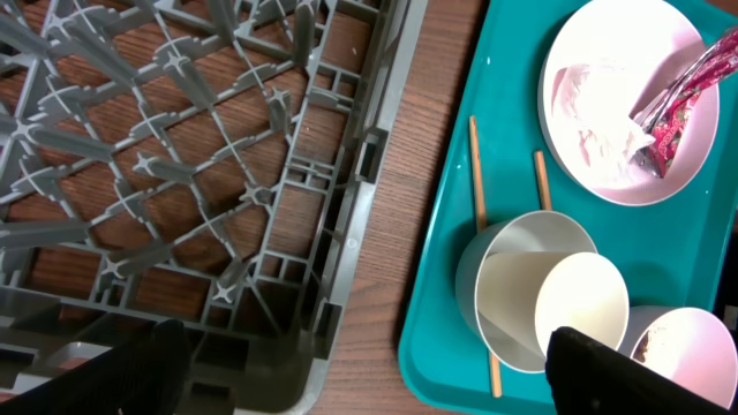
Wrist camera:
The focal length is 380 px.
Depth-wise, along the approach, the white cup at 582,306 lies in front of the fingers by 112mm.
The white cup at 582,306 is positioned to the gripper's right.
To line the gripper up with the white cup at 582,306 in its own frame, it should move 134mm to the right and 85mm down.
